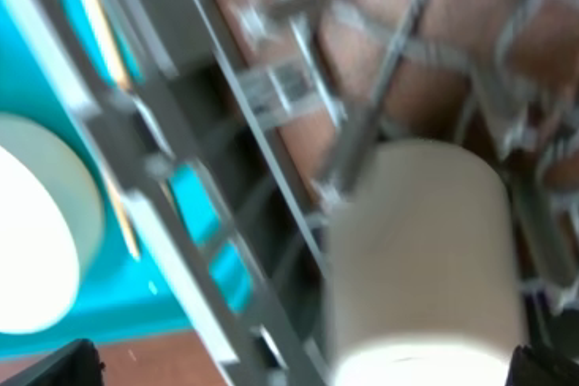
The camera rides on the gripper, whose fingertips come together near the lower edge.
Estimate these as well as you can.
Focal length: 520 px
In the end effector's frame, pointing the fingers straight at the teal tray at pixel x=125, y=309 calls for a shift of 0.111 m left and 0.130 m down.
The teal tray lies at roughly 0.313 m from the camera.
